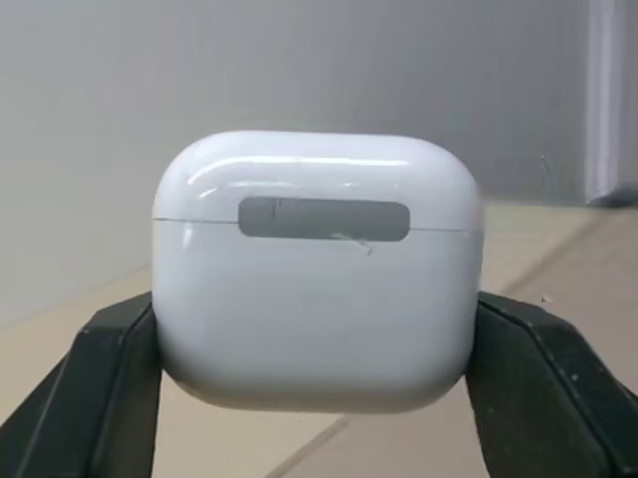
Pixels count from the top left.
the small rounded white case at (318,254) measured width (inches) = 2
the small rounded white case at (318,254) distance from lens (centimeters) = 8
